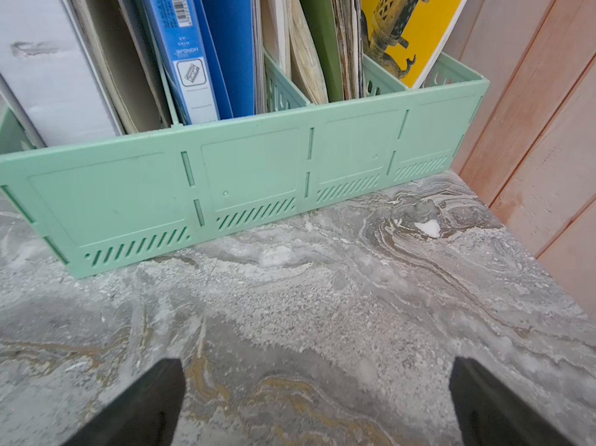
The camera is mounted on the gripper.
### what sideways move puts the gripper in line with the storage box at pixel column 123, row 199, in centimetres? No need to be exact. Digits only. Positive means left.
+11

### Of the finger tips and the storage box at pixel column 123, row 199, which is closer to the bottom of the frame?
the finger tips

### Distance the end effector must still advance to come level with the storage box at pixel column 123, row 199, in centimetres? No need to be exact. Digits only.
9

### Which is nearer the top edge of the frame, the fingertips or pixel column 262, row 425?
the fingertips

